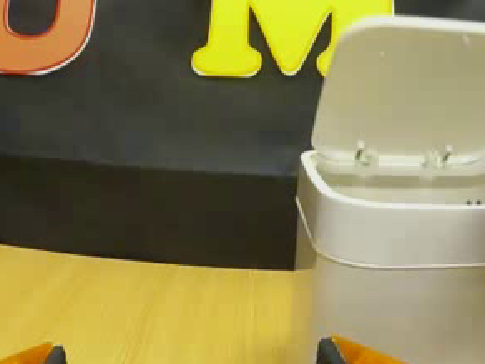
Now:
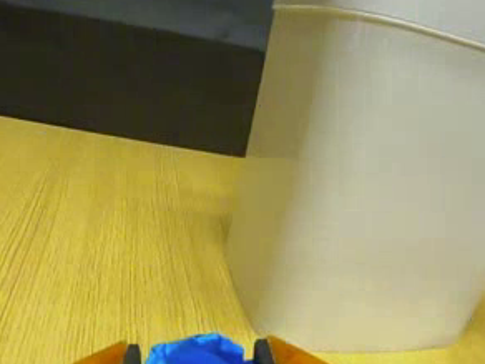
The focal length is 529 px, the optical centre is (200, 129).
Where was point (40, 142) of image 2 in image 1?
[138, 281]
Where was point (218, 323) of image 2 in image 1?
out of view
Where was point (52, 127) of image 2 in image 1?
[149, 261]
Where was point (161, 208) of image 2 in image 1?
[240, 346]
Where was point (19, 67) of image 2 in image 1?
[112, 212]
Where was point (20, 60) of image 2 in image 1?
[112, 206]
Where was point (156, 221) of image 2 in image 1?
[234, 362]
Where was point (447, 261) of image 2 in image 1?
out of view
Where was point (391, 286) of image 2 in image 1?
out of view
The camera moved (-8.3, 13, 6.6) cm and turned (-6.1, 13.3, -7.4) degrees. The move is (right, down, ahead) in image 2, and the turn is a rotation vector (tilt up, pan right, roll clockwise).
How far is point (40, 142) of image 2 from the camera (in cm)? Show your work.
In image 1: (138, 281)
Lens distortion: too large to triangulate
Depth: about 64.6 cm
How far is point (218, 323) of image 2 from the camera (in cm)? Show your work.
In image 1: out of view, so can't triangulate
Depth: about 33.8 cm
